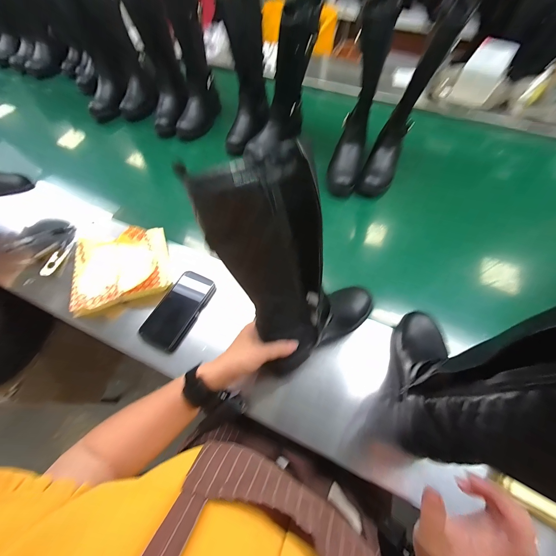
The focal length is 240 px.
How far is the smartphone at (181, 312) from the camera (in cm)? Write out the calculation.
Opposite edges: (203, 276), (152, 346)
True size across the view ≈ 17.5 cm
Size in pixels = sqrt((203 - 152)^2 + (346 - 276)^2) = 87 px
Depth = focal length * true size / size in pixels = 240 * 17.5 / 87 = 48.3 cm
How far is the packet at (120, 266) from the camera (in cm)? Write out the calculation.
Opposite edges: (72, 273), (170, 274)
True size across the view ≈ 21.0 cm
Size in pixels = sqrt((170 - 72)^2 + (274 - 273)^2) = 98 px
Depth = focal length * true size / size in pixels = 240 * 21.0 / 98 = 51.4 cm
